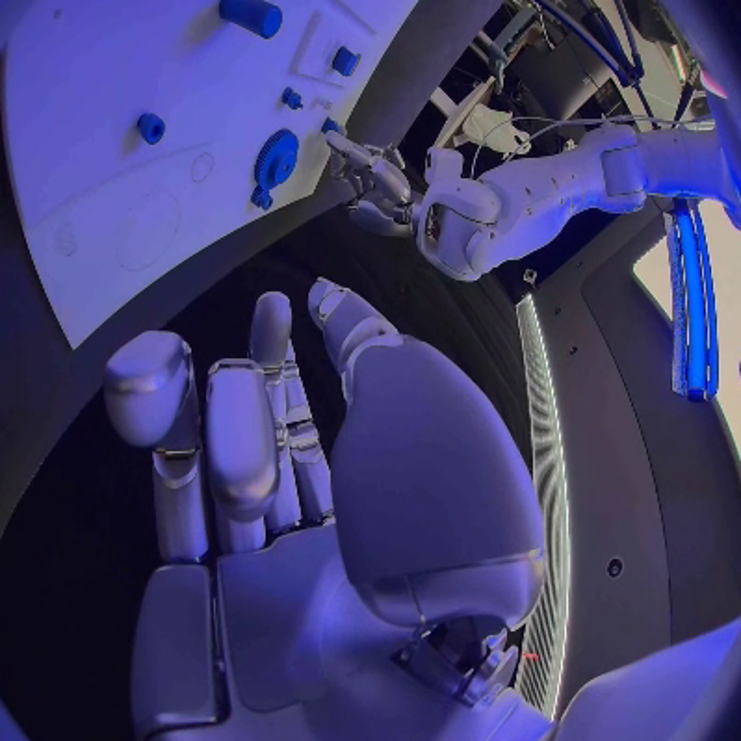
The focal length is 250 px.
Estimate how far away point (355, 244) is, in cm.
112.9
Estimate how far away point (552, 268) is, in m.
2.112
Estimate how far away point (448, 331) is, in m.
1.291
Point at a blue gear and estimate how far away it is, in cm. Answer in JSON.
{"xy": [277, 156], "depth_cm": 22.1}
